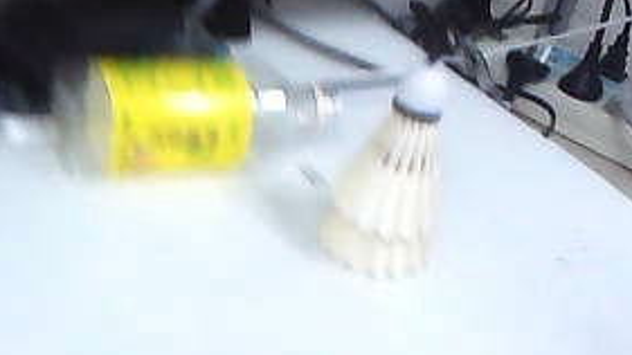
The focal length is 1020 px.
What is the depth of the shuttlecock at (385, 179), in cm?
54.7
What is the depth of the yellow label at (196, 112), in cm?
60.2
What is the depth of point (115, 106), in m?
0.548
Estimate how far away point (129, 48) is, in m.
0.652
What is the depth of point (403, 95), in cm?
51.3
